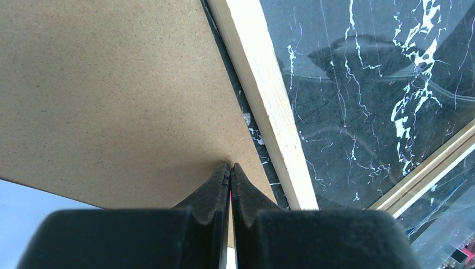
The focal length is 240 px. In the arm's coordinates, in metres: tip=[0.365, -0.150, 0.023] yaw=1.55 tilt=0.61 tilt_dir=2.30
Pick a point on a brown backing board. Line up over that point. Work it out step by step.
Brown backing board: at (122, 125)
Where the gripper would land: (227, 163)
Offset right in the image: about -0.055 m
Offset up in the image: about 0.037 m
Image right, in the arm's axes = (cos(yaw), sin(yaw)) = (cos(1.55), sin(1.55)) = (0.021, 1.000)
Image up, in the arm's axes = (-sin(yaw), cos(yaw)) = (-1.000, 0.021)
Move = offset right * image right + offset up * image up = -0.055 * (0.021, 1.000) + 0.037 * (-1.000, 0.021) = (-0.038, -0.054) m
Target = tip + move = (0.365, -0.150) + (-0.038, -0.054) = (0.327, -0.204) m
Length of the move = sqrt((-0.038)^2 + (-0.054)^2) = 0.066 m
Lined up before the move (within 0.02 m)? 0.066 >= 0.02, so no
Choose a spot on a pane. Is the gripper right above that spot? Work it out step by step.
Pane: at (375, 55)
Where the gripper would land: (227, 163)
Offset right in the image: about 0.121 m
Offset up in the image: about 0.058 m
Image right, in the arm's axes = (cos(yaw), sin(yaw)) = (cos(1.55), sin(1.55)) = (0.021, 1.000)
Image up, in the arm's axes = (-sin(yaw), cos(yaw)) = (-1.000, 0.021)
Move = offset right * image right + offset up * image up = 0.121 * (0.021, 1.000) + 0.058 * (-1.000, 0.021) = (-0.055, 0.122) m
Target = tip + move = (0.365, -0.150) + (-0.055, 0.122) = (0.310, -0.028) m
Length of the move = sqrt((-0.055)^2 + 0.122^2) = 0.134 m
Lined up (within 0.02 m)? 0.134 >= 0.02, so no
